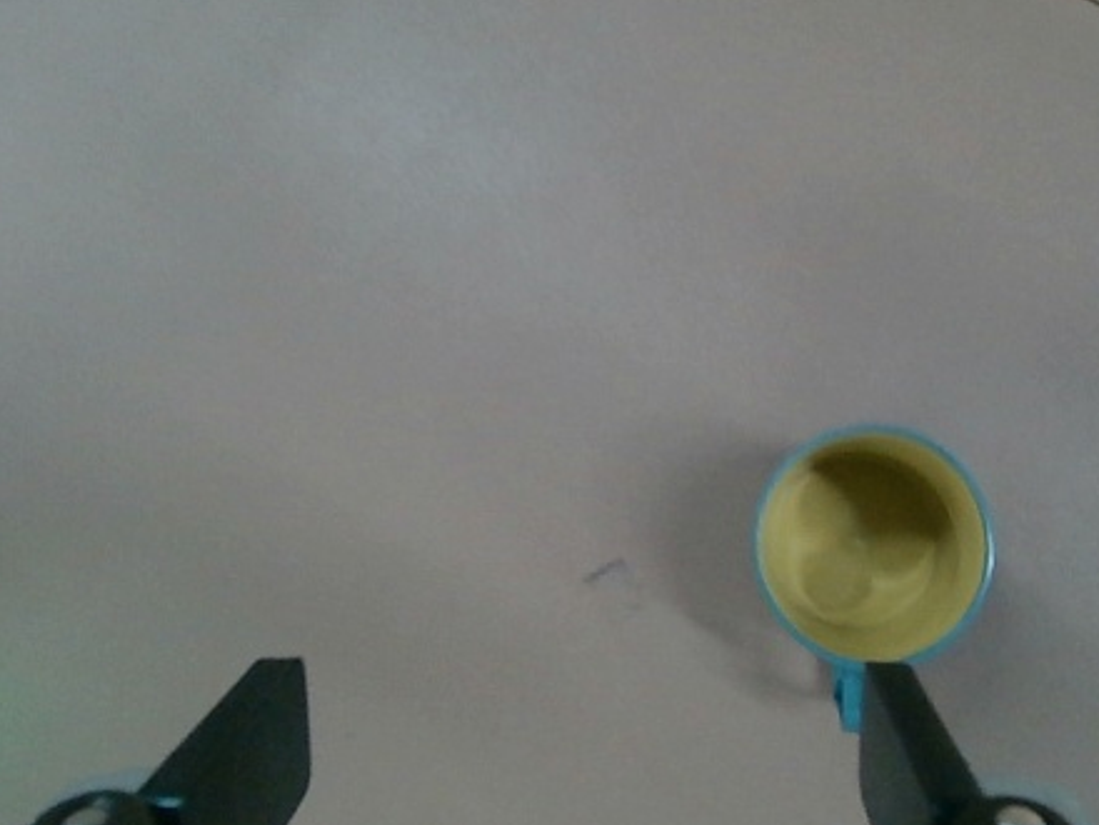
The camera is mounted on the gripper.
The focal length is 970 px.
Operator: How wide is the cup, for grasping purposes (cm)? Leave out the unit.
Robot: 8.2
